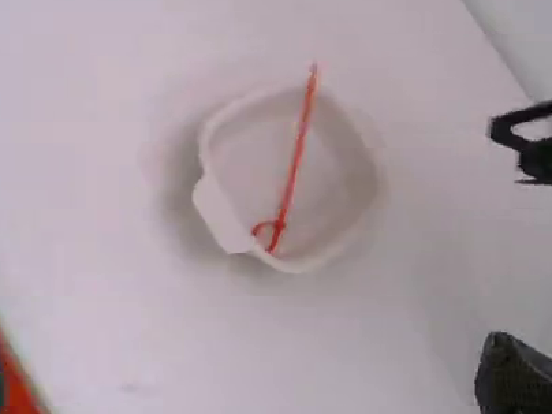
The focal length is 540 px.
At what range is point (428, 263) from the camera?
569 mm

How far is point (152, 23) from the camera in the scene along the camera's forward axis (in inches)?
18.03

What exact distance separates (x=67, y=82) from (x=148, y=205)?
0.365 ft

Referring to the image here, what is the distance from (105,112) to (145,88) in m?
0.046

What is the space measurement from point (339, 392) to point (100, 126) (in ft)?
0.919

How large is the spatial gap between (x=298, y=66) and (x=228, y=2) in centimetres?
9.9

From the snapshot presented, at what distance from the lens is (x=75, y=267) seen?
1.122ft

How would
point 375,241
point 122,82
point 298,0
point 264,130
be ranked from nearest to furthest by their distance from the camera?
point 122,82, point 264,130, point 375,241, point 298,0

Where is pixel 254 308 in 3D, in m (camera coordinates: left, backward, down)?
(0.017, -0.418, 0.077)

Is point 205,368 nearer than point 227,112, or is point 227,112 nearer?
point 205,368

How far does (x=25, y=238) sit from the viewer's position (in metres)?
0.328

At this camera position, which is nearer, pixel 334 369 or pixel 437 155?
pixel 334 369

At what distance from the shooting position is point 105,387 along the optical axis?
12.92 inches

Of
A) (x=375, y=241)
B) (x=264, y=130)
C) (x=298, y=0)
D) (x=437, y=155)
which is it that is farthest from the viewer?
(x=437, y=155)

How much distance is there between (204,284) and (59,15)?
0.240m

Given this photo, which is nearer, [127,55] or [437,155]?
[127,55]

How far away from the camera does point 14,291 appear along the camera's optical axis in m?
0.313

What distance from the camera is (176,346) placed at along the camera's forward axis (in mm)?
366

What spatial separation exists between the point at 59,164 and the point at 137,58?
12.6 centimetres

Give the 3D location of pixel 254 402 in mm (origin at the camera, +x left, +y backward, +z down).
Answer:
(16, -389, 139)

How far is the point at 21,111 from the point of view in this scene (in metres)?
0.355

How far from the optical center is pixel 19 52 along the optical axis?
0.370 meters

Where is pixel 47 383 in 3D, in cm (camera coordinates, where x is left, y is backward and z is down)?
(13.4, -30.8, 10.3)
